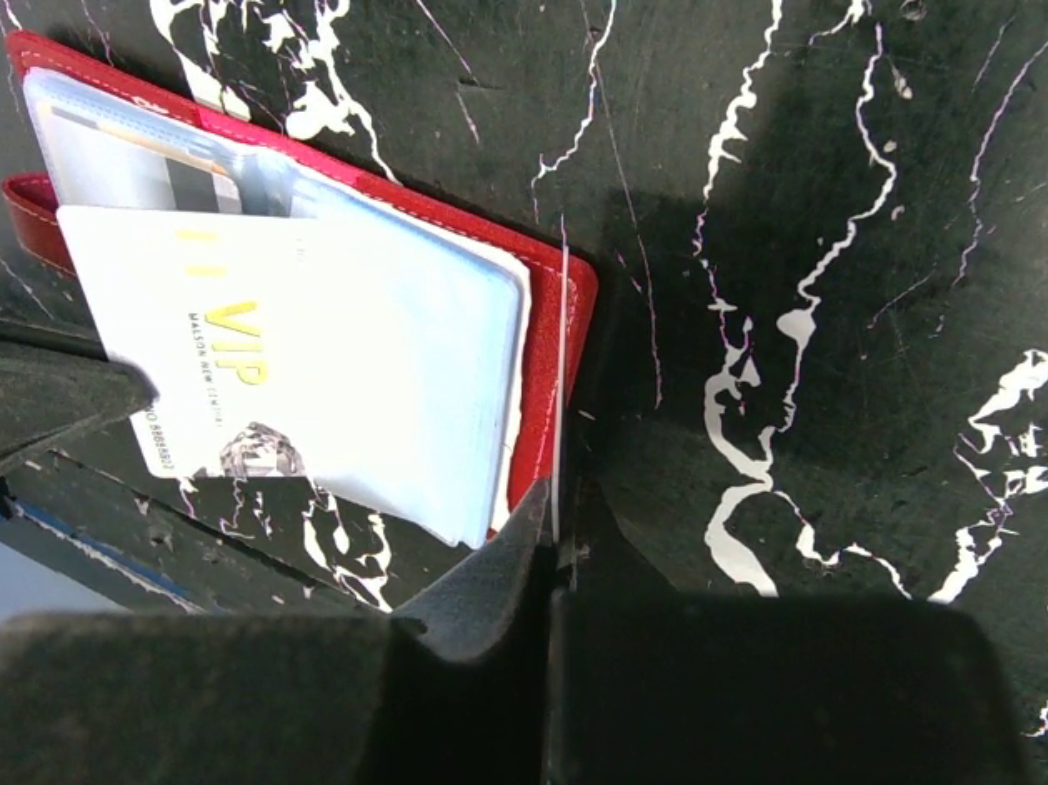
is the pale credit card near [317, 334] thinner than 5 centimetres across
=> no
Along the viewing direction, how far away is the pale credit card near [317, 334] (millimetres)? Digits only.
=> 178
